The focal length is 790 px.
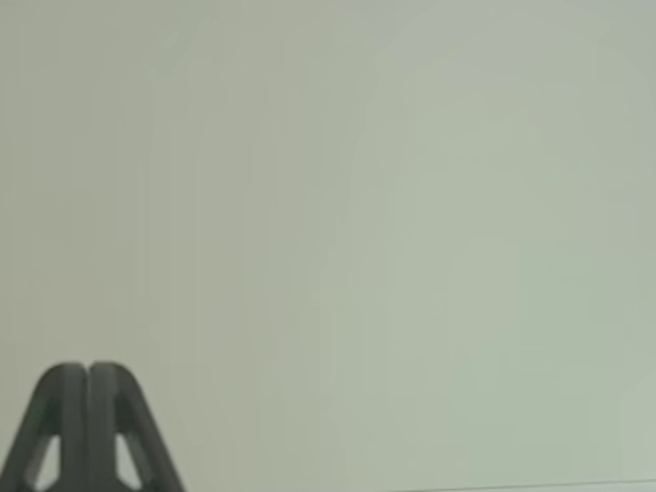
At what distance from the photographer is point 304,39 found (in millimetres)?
669

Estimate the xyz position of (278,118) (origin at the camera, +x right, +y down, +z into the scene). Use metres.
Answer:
(-0.043, -0.108, 0.695)

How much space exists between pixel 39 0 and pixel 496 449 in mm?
676

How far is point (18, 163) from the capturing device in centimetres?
65.1

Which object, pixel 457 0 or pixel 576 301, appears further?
pixel 576 301

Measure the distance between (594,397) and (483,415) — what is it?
4.59 inches

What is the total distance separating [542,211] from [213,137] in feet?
1.029

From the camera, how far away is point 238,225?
0.732 metres

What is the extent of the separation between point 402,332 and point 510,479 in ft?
0.864

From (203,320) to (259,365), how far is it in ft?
0.270

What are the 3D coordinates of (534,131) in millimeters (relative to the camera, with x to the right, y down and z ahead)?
(169, -96, 760)

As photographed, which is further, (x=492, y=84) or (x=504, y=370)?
(x=504, y=370)

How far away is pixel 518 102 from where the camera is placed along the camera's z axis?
742 millimetres

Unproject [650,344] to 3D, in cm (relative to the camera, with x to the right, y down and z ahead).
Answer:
(31.9, 10.5, 90.7)

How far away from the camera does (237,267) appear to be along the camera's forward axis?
2.470 ft

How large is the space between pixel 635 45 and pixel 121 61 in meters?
0.420

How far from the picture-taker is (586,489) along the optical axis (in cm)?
99.3

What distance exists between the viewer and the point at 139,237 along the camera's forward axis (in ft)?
2.340

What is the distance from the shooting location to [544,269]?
830mm

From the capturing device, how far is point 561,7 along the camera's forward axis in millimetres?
713

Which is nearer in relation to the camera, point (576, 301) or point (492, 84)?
point (492, 84)
